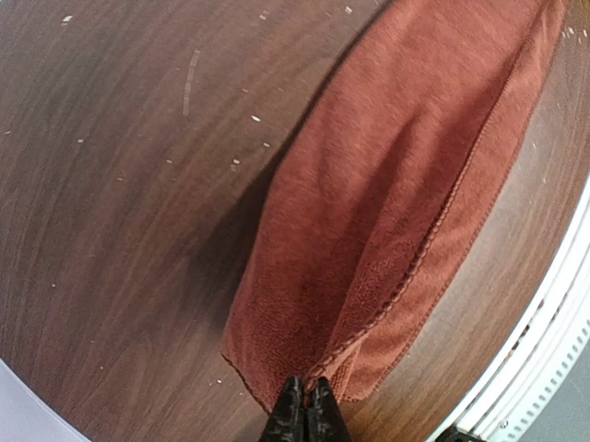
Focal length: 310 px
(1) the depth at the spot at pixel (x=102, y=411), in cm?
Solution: About 22.6 cm.
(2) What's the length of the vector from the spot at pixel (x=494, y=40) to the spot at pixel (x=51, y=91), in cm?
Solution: About 41.2 cm.
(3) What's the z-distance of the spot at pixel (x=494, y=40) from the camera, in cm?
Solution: About 21.1 cm.
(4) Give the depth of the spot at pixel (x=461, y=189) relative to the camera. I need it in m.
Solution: About 0.220 m.
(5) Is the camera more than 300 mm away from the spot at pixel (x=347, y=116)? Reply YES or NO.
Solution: NO.
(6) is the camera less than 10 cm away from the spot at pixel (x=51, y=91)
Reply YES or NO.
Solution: NO.
